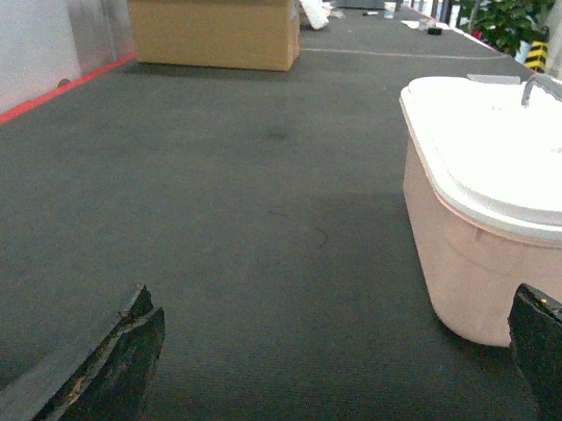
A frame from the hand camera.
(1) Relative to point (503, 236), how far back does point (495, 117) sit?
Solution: 14.4 cm.
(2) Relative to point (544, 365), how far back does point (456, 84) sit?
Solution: 40.8 cm.
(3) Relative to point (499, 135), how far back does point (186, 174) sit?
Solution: 28.9 cm.
